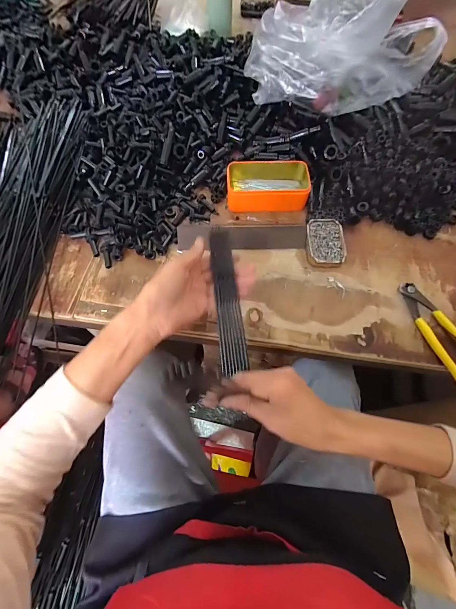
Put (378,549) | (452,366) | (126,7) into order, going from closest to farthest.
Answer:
(452,366) < (378,549) < (126,7)

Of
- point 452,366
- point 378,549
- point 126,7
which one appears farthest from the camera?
point 126,7

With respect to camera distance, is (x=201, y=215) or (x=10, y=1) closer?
(x=201, y=215)

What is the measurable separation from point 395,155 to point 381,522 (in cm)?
61.7

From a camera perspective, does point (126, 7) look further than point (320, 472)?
Yes

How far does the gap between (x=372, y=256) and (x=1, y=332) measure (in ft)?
1.937

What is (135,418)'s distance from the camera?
0.435m

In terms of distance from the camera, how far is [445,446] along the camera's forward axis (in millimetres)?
281

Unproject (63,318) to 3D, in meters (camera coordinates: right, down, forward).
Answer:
(-0.251, 0.021, 0.437)

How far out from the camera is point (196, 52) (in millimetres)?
633

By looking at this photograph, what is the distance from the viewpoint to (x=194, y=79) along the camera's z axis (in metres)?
0.588

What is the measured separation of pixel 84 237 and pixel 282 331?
367 millimetres

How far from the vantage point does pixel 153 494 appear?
17.16 inches

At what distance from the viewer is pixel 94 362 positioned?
0.972ft

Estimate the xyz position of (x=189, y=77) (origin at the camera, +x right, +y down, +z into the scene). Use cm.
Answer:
(-7.9, -46.7, 58.7)

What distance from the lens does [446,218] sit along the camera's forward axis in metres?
0.508

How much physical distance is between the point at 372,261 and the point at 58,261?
0.529 metres

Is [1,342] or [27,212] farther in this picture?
[27,212]

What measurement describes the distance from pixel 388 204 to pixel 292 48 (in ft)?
0.984

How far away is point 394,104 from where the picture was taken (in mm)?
546

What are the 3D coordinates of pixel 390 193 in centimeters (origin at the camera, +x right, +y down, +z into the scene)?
(28.2, -19.2, 49.5)

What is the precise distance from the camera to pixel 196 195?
52.7cm

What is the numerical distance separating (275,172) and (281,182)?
0.022m
